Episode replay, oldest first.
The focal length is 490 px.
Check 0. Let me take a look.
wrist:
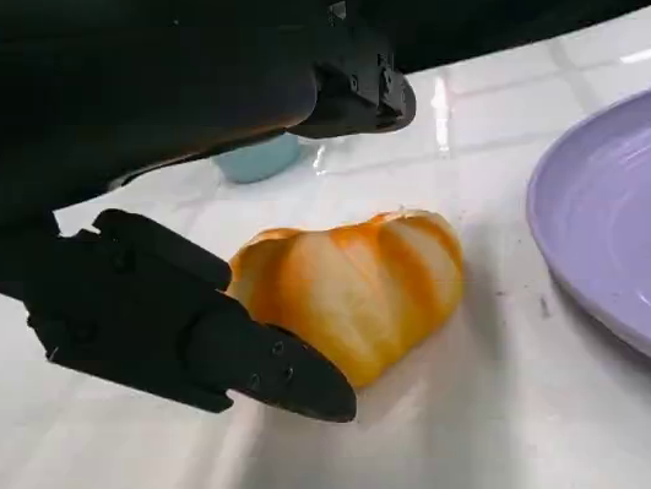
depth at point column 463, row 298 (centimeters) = 20.2
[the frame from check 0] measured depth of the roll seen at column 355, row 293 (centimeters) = 16.7
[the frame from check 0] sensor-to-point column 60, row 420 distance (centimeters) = 21.8
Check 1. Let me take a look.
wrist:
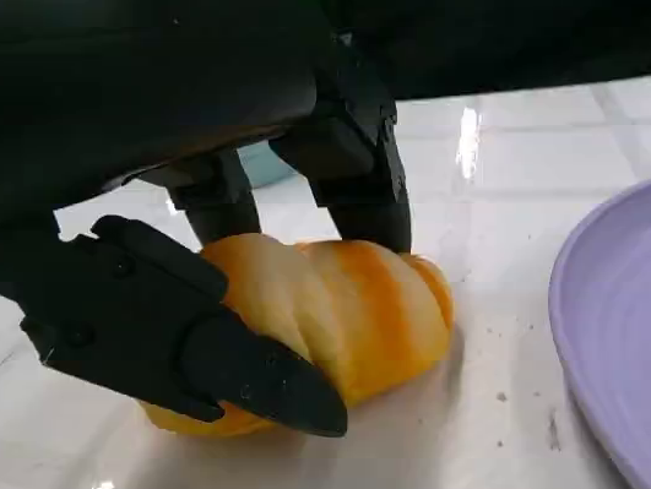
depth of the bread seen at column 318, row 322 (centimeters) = 12.2
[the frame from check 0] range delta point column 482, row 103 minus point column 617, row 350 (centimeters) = 20.0
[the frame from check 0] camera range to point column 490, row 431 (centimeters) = 15.1
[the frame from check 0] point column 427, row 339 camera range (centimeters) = 19.0
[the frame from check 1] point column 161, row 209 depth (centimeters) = 32.7
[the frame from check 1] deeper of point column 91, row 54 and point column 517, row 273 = point column 517, row 273
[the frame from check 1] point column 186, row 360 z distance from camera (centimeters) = 9.0
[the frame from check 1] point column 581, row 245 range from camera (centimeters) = 15.9
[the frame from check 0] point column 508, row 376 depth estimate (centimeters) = 16.5
